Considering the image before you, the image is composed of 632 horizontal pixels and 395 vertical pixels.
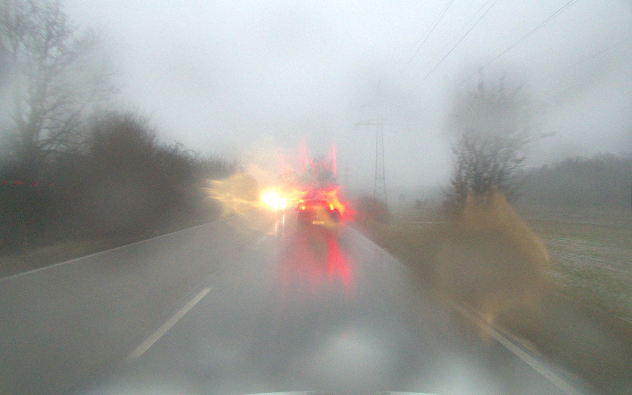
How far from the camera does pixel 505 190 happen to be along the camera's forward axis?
1811cm

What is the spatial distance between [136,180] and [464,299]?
2839cm

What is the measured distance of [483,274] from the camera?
372 inches

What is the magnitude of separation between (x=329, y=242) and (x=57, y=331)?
15.1 metres

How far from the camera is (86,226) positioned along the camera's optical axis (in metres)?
23.2

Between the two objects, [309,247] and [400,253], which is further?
[309,247]

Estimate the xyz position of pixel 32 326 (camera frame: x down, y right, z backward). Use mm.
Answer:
(1413, -3236, -5959)

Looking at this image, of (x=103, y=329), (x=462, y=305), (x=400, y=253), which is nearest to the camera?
(x=103, y=329)

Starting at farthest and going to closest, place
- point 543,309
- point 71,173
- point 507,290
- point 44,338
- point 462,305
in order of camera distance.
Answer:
point 71,173, point 507,290, point 462,305, point 543,309, point 44,338

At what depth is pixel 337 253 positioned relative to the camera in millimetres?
20628

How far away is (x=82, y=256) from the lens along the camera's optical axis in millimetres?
13279

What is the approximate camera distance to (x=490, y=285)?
29.6 ft

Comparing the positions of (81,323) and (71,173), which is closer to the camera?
(81,323)

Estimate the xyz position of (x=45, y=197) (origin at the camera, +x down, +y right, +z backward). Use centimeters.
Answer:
(11, -1127, -2170)

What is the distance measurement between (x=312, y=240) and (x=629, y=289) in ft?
60.6

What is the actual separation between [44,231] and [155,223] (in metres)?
16.8

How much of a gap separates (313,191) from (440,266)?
395 inches

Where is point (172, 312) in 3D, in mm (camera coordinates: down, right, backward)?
(1461, -1923, -6893)

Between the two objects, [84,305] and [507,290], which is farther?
[507,290]

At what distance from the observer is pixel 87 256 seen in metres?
13.5

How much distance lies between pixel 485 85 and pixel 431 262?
9.77m

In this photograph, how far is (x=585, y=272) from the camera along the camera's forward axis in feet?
114

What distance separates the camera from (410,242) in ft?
53.3
